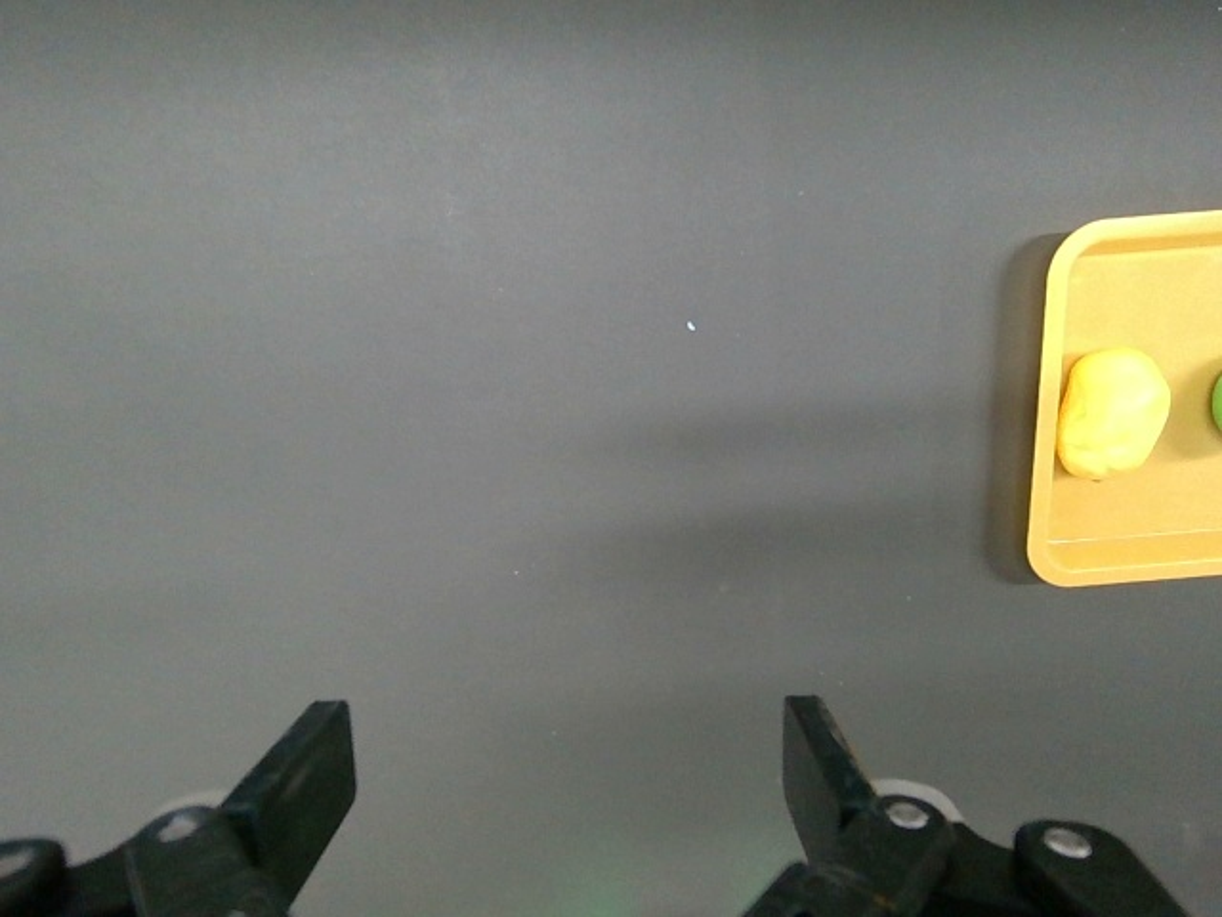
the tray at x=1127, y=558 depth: 55.3 cm.
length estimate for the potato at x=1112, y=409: 9.2 cm.
